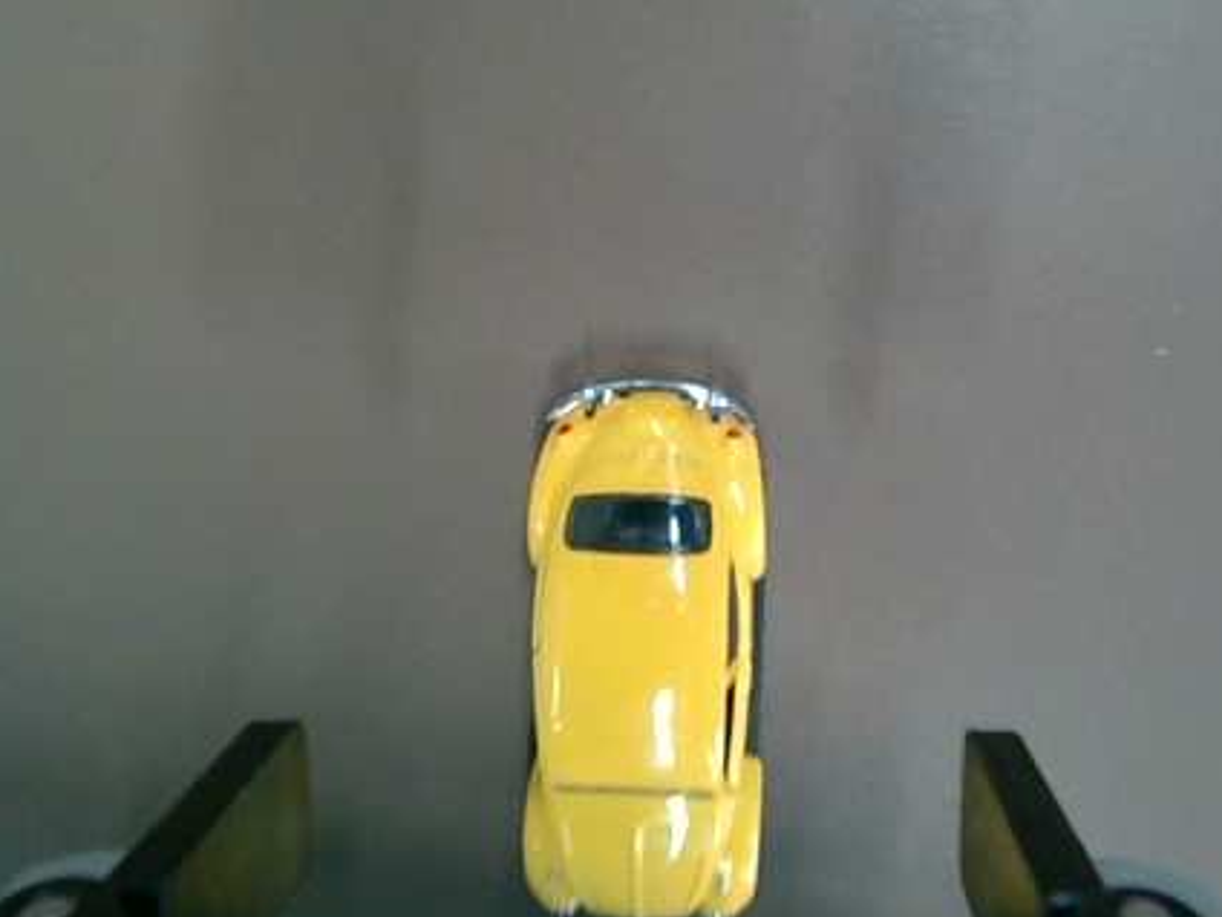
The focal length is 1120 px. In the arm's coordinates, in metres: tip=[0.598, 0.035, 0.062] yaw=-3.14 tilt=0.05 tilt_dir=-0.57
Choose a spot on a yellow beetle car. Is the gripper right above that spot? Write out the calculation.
Yellow beetle car: pixel (644, 514)
Where the gripper would land: (663, 668)
Error right in the picture ≈ -0.004 m
Error up in the picture ≈ 0.027 m
Picture right, in the arm's axes = (cos(yaw), sin(yaw)) = (cos(-3.14), sin(-3.14)) = (-1.000, -0.002)
Picture up, in the arm's axes = (-sin(yaw), cos(yaw)) = (0.002, -1.000)
Move = error right * picture right + error up * picture up = -0.004 * (-1.000, -0.002) + 0.027 * (0.002, -1.000) = (0.004, -0.027) m
New position = tip + move = (0.598, 0.035) + (0.004, -0.027) = (0.602, 0.008) m
Length of the move = sqrt(0.004^2 + (-0.027)^2) = 0.027 m
Lined up (within 0.02 m)? 0.027 >= 0.02, so no
